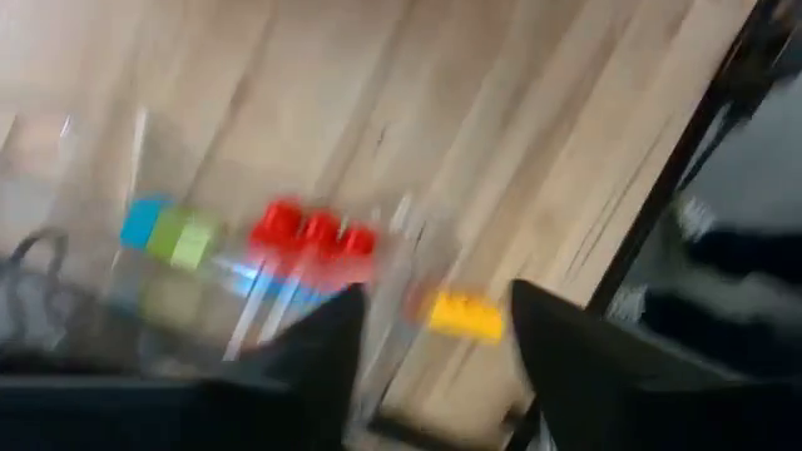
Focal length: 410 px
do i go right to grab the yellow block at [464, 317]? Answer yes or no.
yes
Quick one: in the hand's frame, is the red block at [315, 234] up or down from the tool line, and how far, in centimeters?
down by 6.4 cm
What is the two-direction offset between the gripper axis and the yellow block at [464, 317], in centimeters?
right by 4.0 cm and down by 13.3 cm
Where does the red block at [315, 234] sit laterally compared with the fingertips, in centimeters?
left by 8.5 cm
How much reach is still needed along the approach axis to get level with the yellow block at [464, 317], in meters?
0.203 m
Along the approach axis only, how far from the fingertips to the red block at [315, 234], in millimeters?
218 mm
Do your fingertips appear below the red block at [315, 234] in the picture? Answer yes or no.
yes
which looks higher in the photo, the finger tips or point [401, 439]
the finger tips
